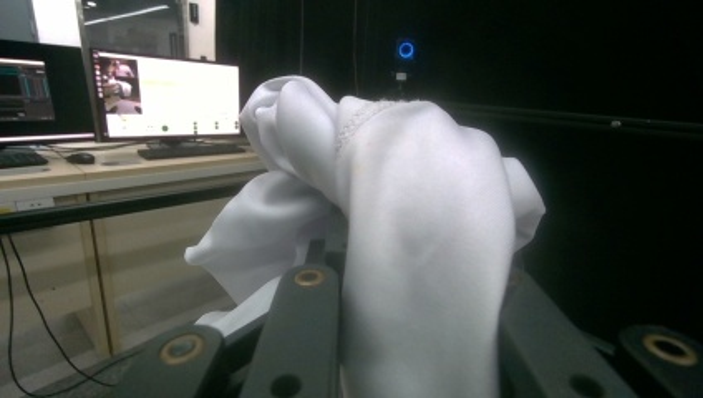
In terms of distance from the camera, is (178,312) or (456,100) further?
(178,312)

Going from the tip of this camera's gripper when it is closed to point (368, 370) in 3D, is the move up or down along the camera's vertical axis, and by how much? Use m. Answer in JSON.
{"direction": "down", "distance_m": 0.026}

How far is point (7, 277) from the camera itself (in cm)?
108.4

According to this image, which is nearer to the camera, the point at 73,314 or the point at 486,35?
the point at 486,35

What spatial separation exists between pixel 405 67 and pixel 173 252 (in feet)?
3.907

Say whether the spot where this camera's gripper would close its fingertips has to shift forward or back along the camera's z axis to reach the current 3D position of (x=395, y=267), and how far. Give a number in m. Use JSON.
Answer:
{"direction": "back", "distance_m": 0.042}

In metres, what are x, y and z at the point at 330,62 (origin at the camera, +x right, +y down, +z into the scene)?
(-0.083, -0.540, 1.418)

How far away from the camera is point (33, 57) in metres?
1.244

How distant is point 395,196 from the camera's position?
0.244 ft

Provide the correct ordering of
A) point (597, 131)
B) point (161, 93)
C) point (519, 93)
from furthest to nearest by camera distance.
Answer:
point (161, 93), point (519, 93), point (597, 131)

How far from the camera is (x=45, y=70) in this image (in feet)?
4.174

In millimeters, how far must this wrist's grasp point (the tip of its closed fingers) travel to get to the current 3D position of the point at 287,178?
36

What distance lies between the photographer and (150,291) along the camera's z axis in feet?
5.224

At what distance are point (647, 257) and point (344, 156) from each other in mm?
1194

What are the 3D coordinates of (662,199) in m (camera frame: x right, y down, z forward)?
(0.804, 0.002, 0.924)

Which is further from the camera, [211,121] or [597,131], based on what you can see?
[211,121]

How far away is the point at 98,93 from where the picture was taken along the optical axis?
1.389 m

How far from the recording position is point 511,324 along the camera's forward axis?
6.3cm

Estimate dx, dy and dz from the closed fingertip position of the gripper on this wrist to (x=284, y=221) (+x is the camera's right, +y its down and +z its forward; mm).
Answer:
(-33, 0, 13)

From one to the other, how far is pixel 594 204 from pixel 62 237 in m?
1.658

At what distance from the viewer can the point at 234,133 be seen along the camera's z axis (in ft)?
5.992

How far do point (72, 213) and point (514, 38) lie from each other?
1298 mm

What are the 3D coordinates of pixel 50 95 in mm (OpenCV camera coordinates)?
(-1095, -377, 1297)

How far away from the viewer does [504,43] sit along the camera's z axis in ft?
3.654

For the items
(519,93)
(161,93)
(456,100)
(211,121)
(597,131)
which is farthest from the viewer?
(211,121)

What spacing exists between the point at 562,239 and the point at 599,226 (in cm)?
10.3

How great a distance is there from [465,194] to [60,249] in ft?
4.890
